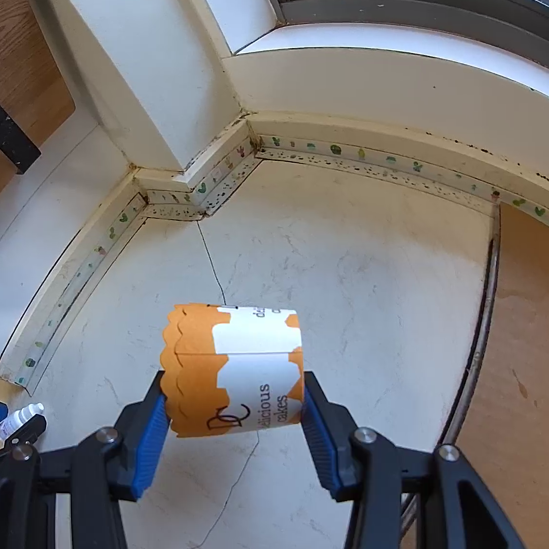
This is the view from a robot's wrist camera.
> Imagine arms parked at each side of the frame. Which arm, left or right, would need to stretch less to reach the cactus-patterned strip?
right
> If both were the same real size, which would look smaller in the photo: the cactus-patterned strip or the orange-and-white paper cake wrapper?
the cactus-patterned strip
> To approach the cactus-patterned strip from the side facing the orange-and-white paper cake wrapper, do I come in from the left or right, in the camera view?
left
